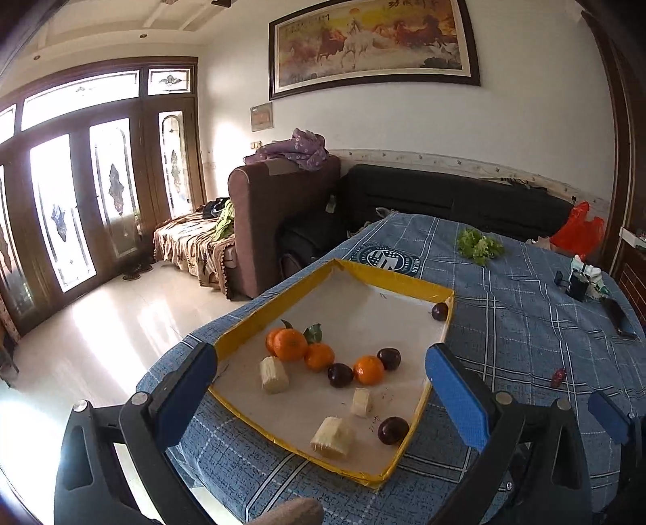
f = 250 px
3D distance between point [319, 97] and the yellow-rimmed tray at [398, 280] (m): 2.04
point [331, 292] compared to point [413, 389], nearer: point [413, 389]
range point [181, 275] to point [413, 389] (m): 2.29
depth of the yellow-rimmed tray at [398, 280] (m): 0.40
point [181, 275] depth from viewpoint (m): 2.05
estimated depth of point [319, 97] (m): 1.76
